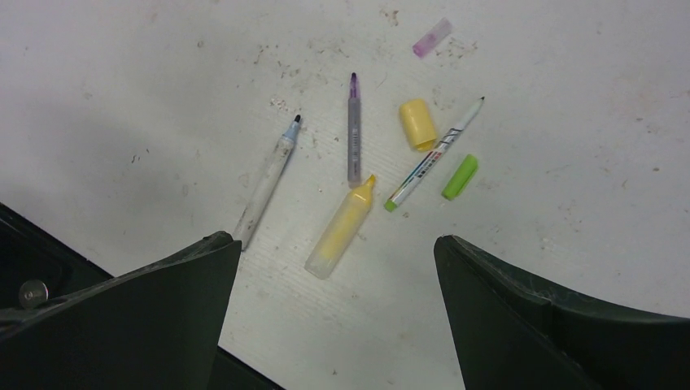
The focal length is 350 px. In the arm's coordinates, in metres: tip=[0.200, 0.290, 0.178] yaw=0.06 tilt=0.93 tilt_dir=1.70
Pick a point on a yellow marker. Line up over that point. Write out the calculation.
Yellow marker: at (342, 228)
Going straight down, the gripper lands at: (356, 224)
Error right in the picture: about -0.013 m
Error up in the picture: about -0.003 m
Picture right, in the arm's axes = (cos(yaw), sin(yaw)) = (cos(0.06), sin(0.06)) = (0.998, 0.060)
Picture up, in the arm's axes = (-sin(yaw), cos(yaw)) = (-0.060, 0.998)
Move = error right * picture right + error up * picture up = -0.013 * (0.998, 0.060) + (-0.003) * (-0.060, 0.998) = (-0.013, -0.004) m
New position = tip + move = (0.200, 0.290) + (-0.013, -0.004) = (0.187, 0.286) m
Distance to move = sqrt((-0.013)^2 + (-0.004)^2) = 0.014 m
Lined up before moving (within 0.02 m)? 0.014 < 0.02, so yes
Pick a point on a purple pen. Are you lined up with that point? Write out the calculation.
Purple pen: at (354, 140)
Going straight down, the gripper lands at: (356, 224)
Error right in the picture: about -0.002 m
Error up in the picture: about 0.075 m
Picture right, in the arm's axes = (cos(yaw), sin(yaw)) = (cos(0.06), sin(0.06)) = (0.998, 0.060)
Picture up, in the arm's axes = (-sin(yaw), cos(yaw)) = (-0.060, 0.998)
Move = error right * picture right + error up * picture up = -0.002 * (0.998, 0.060) + 0.075 * (-0.060, 0.998) = (-0.006, 0.075) m
New position = tip + move = (0.200, 0.290) + (-0.006, 0.075) = (0.194, 0.365) m
Distance to move = sqrt((-0.006)^2 + 0.075^2) = 0.075 m
Lined up (within 0.02 m)? 0.075 >= 0.02, so no
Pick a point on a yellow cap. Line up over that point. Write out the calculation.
Yellow cap: at (417, 123)
Going straight down, the gripper lands at: (356, 224)
Error right in the picture: about 0.053 m
Error up in the picture: about 0.088 m
Picture right, in the arm's axes = (cos(yaw), sin(yaw)) = (cos(0.06), sin(0.06)) = (0.998, 0.060)
Picture up, in the arm's axes = (-sin(yaw), cos(yaw)) = (-0.060, 0.998)
Move = error right * picture right + error up * picture up = 0.053 * (0.998, 0.060) + 0.088 * (-0.060, 0.998) = (0.048, 0.091) m
New position = tip + move = (0.200, 0.290) + (0.048, 0.091) = (0.248, 0.381) m
Distance to move = sqrt(0.048^2 + 0.091^2) = 0.103 m
Lined up before moving (within 0.02 m)? 0.103 >= 0.02, so no
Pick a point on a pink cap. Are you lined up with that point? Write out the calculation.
Pink cap: at (431, 36)
Going straight down, the gripper lands at: (356, 224)
Error right in the picture: about 0.068 m
Error up in the picture: about 0.171 m
Picture right, in the arm's axes = (cos(yaw), sin(yaw)) = (cos(0.06), sin(0.06)) = (0.998, 0.060)
Picture up, in the arm's axes = (-sin(yaw), cos(yaw)) = (-0.060, 0.998)
Move = error right * picture right + error up * picture up = 0.068 * (0.998, 0.060) + 0.171 * (-0.060, 0.998) = (0.058, 0.175) m
New position = tip + move = (0.200, 0.290) + (0.058, 0.175) = (0.258, 0.465) m
Distance to move = sqrt(0.058^2 + 0.175^2) = 0.184 m
Lined up (within 0.02 m)? 0.184 >= 0.02, so no
